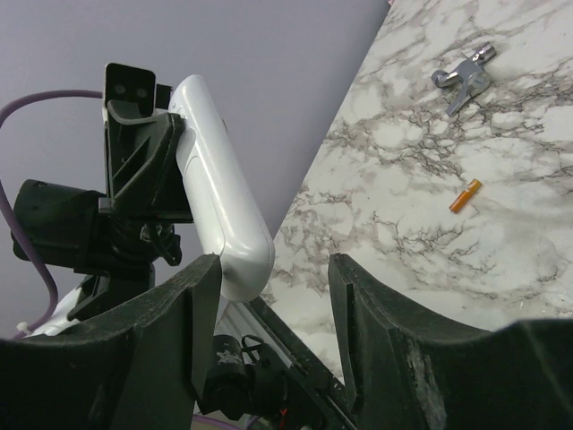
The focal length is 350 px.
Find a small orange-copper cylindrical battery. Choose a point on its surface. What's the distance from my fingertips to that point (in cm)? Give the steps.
Where the fingertips would meet: at (274, 263), depth ~ 14.9 cm
Small orange-copper cylindrical battery: at (474, 185), depth ~ 38.9 cm
Ahead = object depth - fingertip depth = 38.9 - 14.9 = 24.0 cm
Right of the fingertips ~ 21.3 cm
Down from the fingertips ~ -5.4 cm
Total distance = sqrt(ahead**2 + right**2 + down**2) = sqrt(24.0**2 + 21.3**2 + (-5.4)**2) = 32.5 cm
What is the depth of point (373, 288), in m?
0.100
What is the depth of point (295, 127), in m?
0.751
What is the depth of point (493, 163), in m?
0.389
